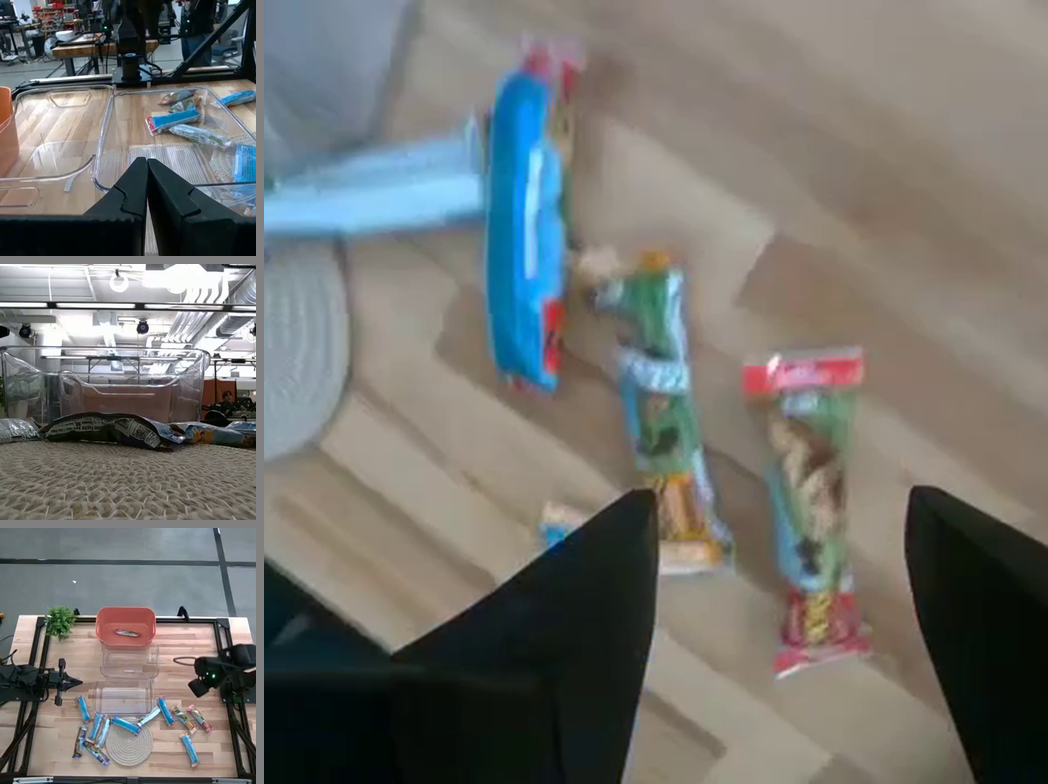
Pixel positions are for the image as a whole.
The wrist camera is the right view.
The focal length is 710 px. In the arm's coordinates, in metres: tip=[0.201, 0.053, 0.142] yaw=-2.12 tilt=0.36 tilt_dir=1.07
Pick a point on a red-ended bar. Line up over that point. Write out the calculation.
Red-ended bar: at (807, 506)
Going straight down, the gripper lands at: (896, 293)
Gap right in the image ≈ -0.022 m
Gap up in the image ≈ -0.078 m
Image right, in the arm's axes = (cos(yaw), sin(yaw)) = (cos(-2.12), sin(-2.12)) = (-0.522, -0.853)
Image up, in the arm's axes = (-sin(yaw), cos(yaw)) = (0.853, -0.522)
Move = gap right × image right + gap up × image up = -0.022 × (-0.522, -0.853) + (-0.078) × (0.853, -0.522) = (-0.055, 0.059) m
Goal = tip + move = (0.201, 0.053) + (-0.055, 0.059) = (0.146, 0.112) m
Distance to move = √((-0.055)² + 0.059²) = 0.081 m
Lined up to begin with (within 0.02 m)? 0.081 ≥ 0.02, so no
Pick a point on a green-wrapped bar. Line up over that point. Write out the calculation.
Green-wrapped bar: at (661, 436)
Going straight down, the gripper lands at: (896, 293)
Gap right in the image ≈ -0.082 m
Gap up in the image ≈ -0.060 m
Image right, in the arm's axes = (cos(yaw), sin(yaw)) = (cos(-2.12), sin(-2.12)) = (-0.522, -0.853)
Image up, in the arm's axes = (-sin(yaw), cos(yaw)) = (0.853, -0.522)
Move = gap right × image right + gap up × image up = -0.082 × (-0.522, -0.853) + (-0.060) × (0.853, -0.522) = (-0.008, 0.101) m
Goal = tip + move = (0.201, 0.053) + (-0.008, 0.101) = (0.193, 0.154) m
Distance to move = √((-0.008)² + 0.101²) = 0.101 m
Lined up to begin with (within 0.02 m)? 0.101 ≥ 0.02, so no
